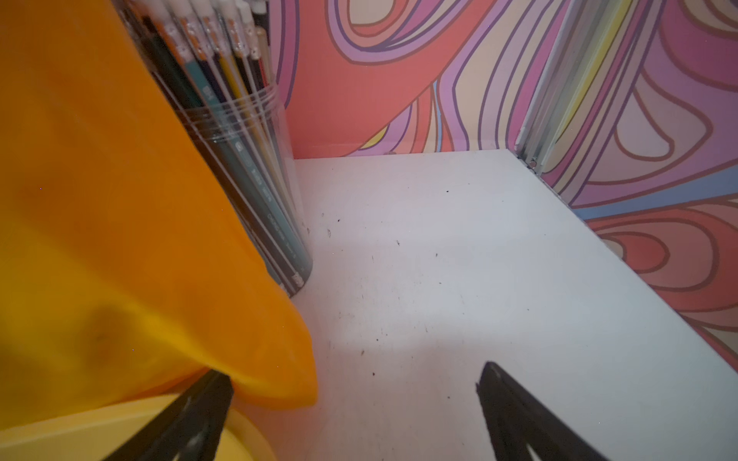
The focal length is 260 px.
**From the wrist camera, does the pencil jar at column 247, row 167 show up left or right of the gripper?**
Left.

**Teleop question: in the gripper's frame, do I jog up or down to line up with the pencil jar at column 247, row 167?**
Up.

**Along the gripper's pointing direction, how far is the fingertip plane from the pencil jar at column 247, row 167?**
About 0.087 m.

